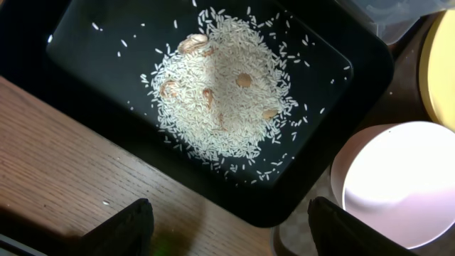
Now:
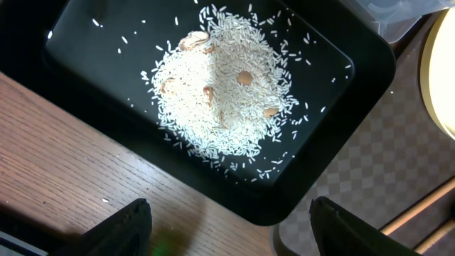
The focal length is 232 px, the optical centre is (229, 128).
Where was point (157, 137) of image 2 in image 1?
[157, 139]
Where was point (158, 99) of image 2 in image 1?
[158, 102]
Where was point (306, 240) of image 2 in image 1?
[307, 241]
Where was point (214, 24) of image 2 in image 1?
[213, 27]
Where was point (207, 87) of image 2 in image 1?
[206, 89]
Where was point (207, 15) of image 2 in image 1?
[206, 18]
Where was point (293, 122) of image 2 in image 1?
[293, 124]
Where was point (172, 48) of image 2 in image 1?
[171, 51]
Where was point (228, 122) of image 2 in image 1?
[228, 124]
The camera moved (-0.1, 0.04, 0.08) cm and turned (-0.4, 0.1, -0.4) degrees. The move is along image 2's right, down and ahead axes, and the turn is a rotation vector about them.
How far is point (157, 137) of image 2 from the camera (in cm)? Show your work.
In image 1: (157, 139)
Lens distortion: small
With the camera's turn undone = (157, 139) rotated by (0.4, -0.1, 0.4) degrees = (157, 137)
Parallax in x = 157 - 157 = 0 px, too small to triangulate
Estimated depth ≈ 22.0 cm
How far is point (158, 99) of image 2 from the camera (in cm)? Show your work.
In image 1: (158, 102)
Lens distortion: small
With the camera's turn undone = (158, 102) rotated by (0.4, -0.1, 0.4) degrees = (158, 100)
Parallax in y = 100 - 99 = 1 px, too small to triangulate
Estimated depth ≈ 21.4 cm
